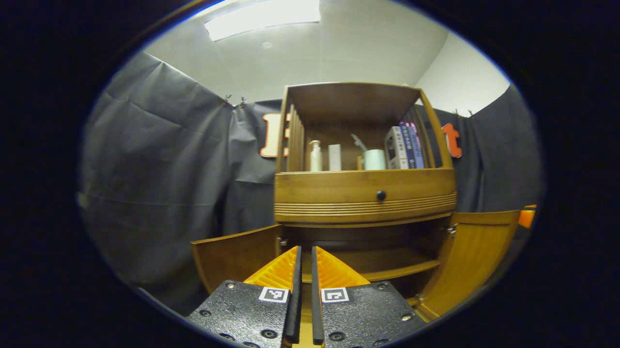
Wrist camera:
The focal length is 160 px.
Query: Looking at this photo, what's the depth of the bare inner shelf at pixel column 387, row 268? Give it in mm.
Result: The depth is 381 mm.
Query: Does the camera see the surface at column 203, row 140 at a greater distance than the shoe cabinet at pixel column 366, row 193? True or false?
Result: True.
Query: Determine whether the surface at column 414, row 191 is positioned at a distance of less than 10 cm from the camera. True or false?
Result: False.
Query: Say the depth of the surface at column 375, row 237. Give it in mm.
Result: About 619 mm from the camera.
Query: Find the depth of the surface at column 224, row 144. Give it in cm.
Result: Estimated at 76.9 cm.
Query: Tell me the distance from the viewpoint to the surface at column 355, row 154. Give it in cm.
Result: I'd estimate 73.1 cm.
